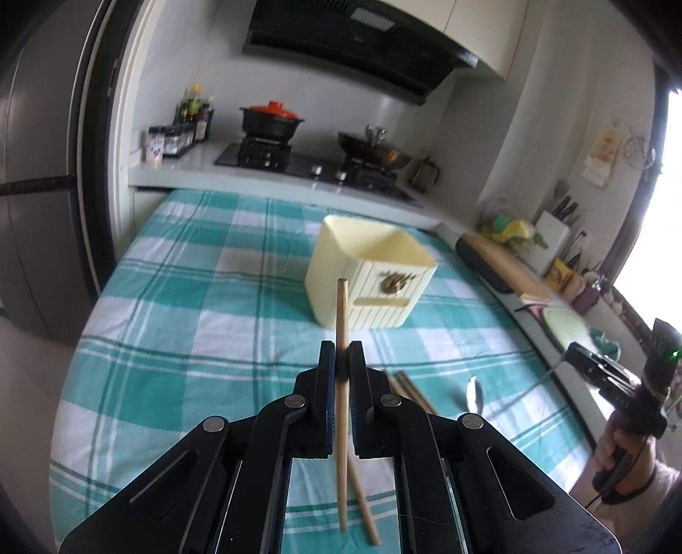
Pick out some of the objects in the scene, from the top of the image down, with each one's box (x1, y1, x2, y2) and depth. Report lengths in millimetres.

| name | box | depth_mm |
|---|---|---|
| seasoning bottle | [187, 85, 202, 122] | 753 |
| seasoning bottle | [174, 89, 190, 124] | 738 |
| seasoning bottle | [195, 103, 210, 142] | 843 |
| black pot | [240, 107, 304, 142] | 761 |
| seasoning bottle | [164, 124, 182, 156] | 615 |
| seasoning bottle | [145, 126, 166, 167] | 523 |
| black pot | [337, 132, 411, 170] | 880 |
| gas stove | [214, 137, 417, 205] | 818 |
| metal kettle | [408, 156, 440, 193] | 1244 |
| cream plastic box | [305, 216, 437, 329] | 337 |
| wooden cutting board | [462, 234, 551, 302] | 644 |
| metal spoon | [466, 376, 484, 415] | 340 |

